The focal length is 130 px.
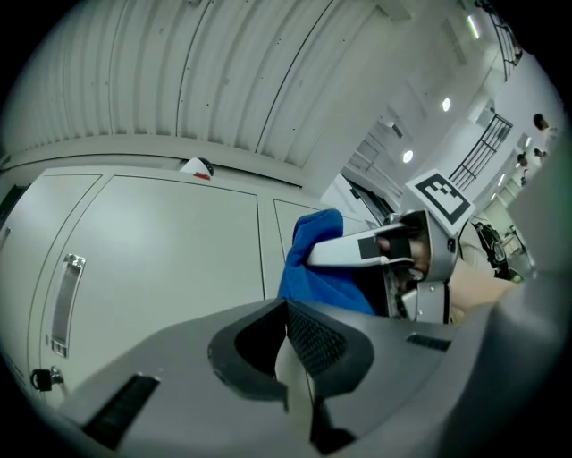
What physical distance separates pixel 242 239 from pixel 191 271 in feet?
0.23

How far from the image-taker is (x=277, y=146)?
3.736 ft

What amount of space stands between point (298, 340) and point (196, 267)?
0.12 meters

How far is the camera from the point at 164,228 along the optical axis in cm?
12.6

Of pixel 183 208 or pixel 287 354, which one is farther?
pixel 183 208

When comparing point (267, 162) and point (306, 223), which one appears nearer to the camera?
point (306, 223)

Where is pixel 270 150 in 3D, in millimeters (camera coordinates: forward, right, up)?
(1165, -135, 761)

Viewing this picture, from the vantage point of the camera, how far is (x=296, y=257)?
0.14 metres

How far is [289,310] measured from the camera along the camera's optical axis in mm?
99

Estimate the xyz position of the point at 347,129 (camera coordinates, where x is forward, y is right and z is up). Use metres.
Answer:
(0.874, 0.500, 0.816)

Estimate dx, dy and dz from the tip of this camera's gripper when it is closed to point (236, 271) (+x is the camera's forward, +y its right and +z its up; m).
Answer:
(0.027, -0.059, 0.010)

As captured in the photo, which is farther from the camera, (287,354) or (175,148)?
(175,148)

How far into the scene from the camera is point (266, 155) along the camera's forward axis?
1192 mm

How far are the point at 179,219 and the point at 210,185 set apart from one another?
83 millimetres

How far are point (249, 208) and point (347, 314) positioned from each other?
0.18m

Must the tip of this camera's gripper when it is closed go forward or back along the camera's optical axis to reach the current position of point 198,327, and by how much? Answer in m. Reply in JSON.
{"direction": "back", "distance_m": 0.053}

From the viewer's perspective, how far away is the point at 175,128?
780 millimetres

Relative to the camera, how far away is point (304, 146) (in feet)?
3.80

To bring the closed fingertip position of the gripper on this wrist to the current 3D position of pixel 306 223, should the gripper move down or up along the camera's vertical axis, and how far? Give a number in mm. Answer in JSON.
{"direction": "up", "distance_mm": 62}

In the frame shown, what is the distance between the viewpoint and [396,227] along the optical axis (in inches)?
4.04

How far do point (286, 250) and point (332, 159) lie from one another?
46.00 inches

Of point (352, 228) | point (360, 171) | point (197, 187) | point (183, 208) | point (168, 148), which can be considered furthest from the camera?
point (360, 171)

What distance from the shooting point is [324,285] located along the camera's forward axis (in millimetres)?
125

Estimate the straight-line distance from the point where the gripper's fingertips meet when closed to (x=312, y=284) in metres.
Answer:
0.03

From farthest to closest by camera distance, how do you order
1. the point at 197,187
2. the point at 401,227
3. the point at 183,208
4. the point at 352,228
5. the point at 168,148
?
the point at 168,148
the point at 352,228
the point at 197,187
the point at 183,208
the point at 401,227

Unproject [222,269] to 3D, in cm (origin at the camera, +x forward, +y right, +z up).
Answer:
(13.1, -6.5, -4.0)

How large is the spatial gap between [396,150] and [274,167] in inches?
204.18
